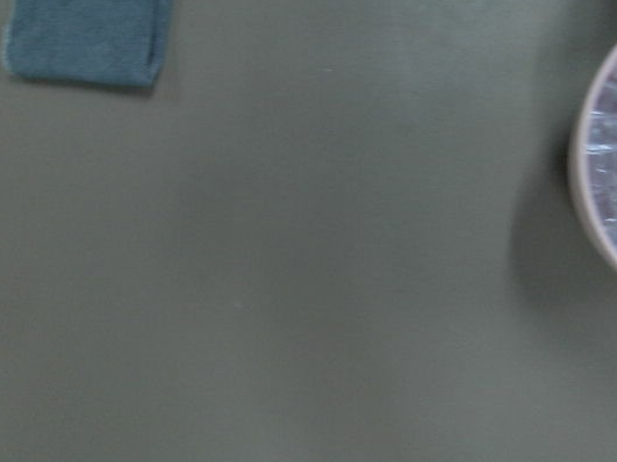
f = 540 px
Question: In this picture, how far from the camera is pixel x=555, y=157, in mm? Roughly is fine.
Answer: About 393 mm.

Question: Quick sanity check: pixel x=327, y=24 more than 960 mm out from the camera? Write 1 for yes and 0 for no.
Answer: 0

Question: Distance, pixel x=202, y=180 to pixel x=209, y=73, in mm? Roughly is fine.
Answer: My estimate is 84 mm.

